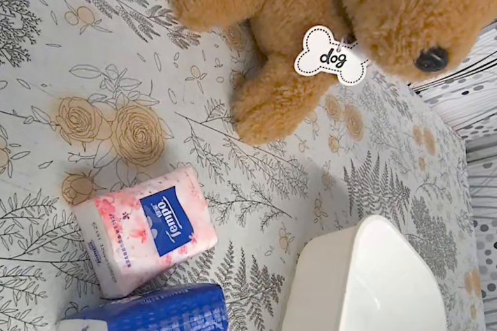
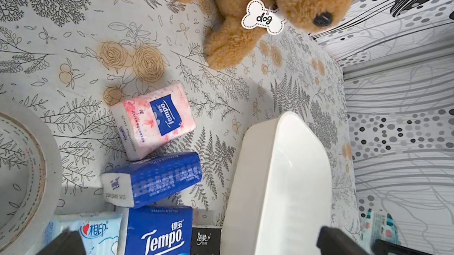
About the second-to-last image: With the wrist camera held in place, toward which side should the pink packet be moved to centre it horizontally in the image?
right
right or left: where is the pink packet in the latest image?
left
